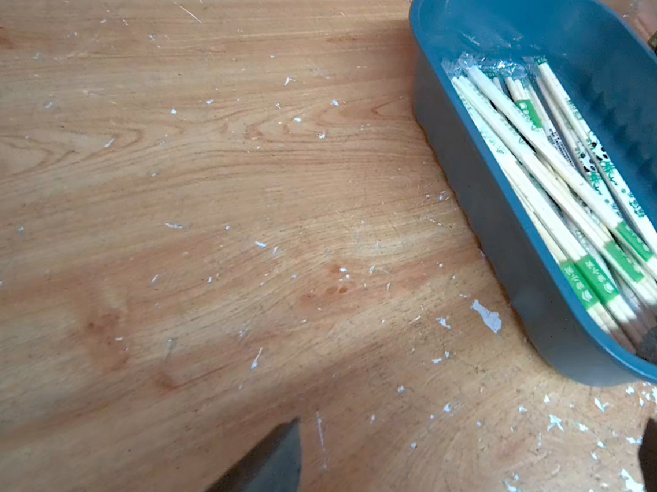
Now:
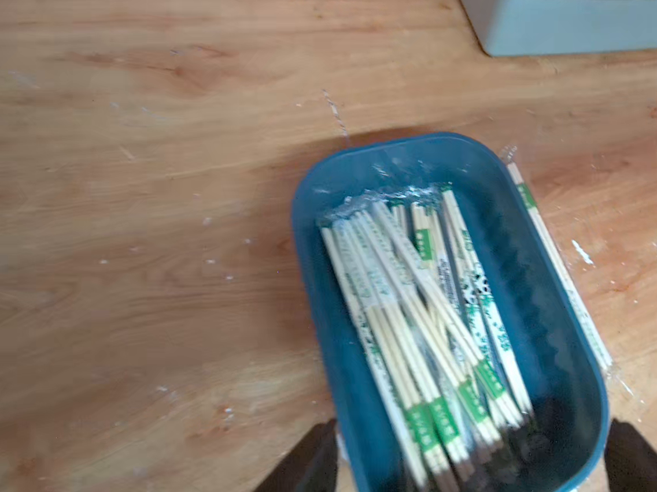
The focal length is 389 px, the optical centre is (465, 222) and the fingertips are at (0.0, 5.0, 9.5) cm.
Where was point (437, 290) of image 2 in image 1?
[557, 154]
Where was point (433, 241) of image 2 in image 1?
[537, 111]
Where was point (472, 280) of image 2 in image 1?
[588, 148]
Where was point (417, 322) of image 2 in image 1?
[545, 182]
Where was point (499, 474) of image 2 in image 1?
out of view
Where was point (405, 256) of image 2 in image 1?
[520, 119]
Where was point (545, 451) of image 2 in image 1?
out of view
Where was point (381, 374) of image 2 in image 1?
[533, 221]
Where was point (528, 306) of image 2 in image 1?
[651, 174]
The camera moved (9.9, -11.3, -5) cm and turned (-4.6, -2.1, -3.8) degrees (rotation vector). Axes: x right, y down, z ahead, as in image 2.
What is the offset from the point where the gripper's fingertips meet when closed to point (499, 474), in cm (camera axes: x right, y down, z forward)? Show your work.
Same point in image 1: out of view, so can't triangulate
Depth: about 27.4 cm
Right of the camera: about 2.4 cm
Down from the camera: about 16.7 cm
Offset = (right, down, depth) - fingertips = (2.4, 16.7, 27.4) - (0.0, 5.0, 9.5) = (2.4, 11.7, 17.9) cm
Between the fingers? no
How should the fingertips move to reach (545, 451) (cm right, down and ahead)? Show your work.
Same point in image 1: out of view, so can't triangulate
Depth: about 28.6 cm
Right of the camera: about 5.9 cm
Down from the camera: about 15.8 cm
Offset = (right, down, depth) - fingertips = (5.9, 15.8, 28.6) - (0.0, 5.0, 9.5) = (5.9, 10.8, 19.1) cm
Between the fingers? no
